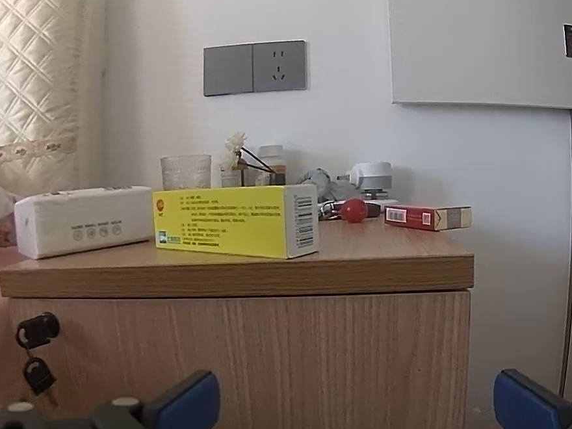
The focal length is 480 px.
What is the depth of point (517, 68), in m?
0.731
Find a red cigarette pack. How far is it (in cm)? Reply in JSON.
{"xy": [398, 214], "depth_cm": 51.0}
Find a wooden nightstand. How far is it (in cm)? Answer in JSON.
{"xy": [336, 352], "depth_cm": 35.3}
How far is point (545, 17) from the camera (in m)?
0.711
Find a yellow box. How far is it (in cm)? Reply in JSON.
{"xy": [220, 220], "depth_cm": 36.6}
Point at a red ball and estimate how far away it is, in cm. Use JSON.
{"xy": [354, 208], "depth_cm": 56.4}
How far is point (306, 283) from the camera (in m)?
0.338
